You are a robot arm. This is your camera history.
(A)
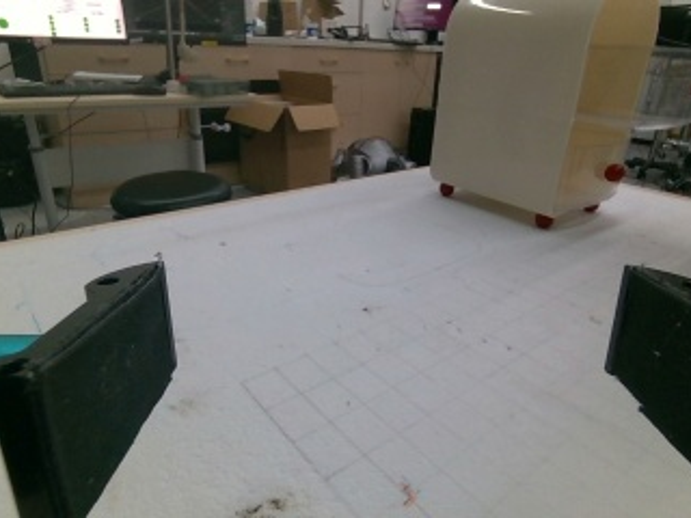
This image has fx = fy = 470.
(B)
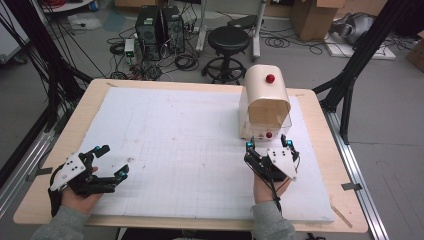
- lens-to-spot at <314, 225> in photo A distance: 45.1 cm
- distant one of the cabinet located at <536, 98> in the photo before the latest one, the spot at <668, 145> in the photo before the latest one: The spot at <668, 145> in the photo before the latest one
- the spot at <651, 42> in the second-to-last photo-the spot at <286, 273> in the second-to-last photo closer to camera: The spot at <286, 273> in the second-to-last photo
